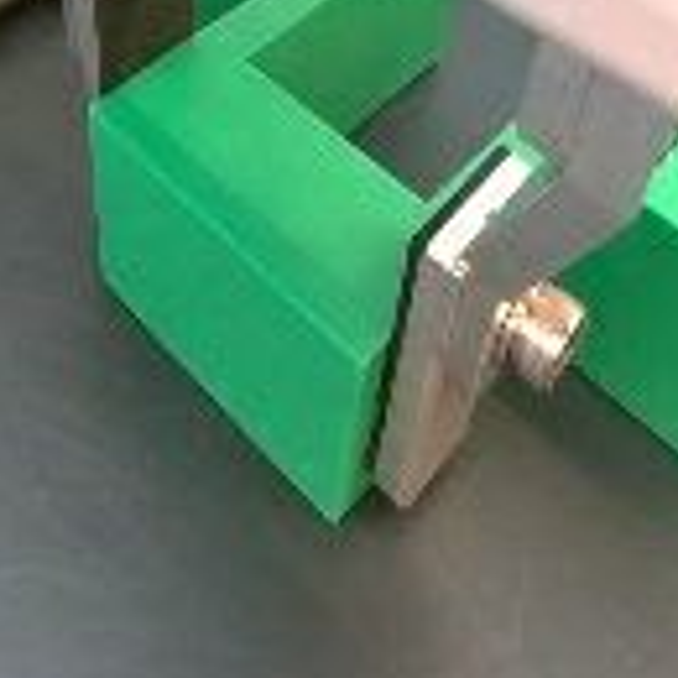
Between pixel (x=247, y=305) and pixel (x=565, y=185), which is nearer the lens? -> pixel (x=565, y=185)
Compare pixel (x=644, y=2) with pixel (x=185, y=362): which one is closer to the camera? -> pixel (x=644, y=2)
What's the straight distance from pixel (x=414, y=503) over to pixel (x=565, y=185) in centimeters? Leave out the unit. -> 5.2
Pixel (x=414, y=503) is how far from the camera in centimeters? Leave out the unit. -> 14.2
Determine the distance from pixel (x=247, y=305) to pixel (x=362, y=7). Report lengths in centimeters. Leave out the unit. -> 7.6
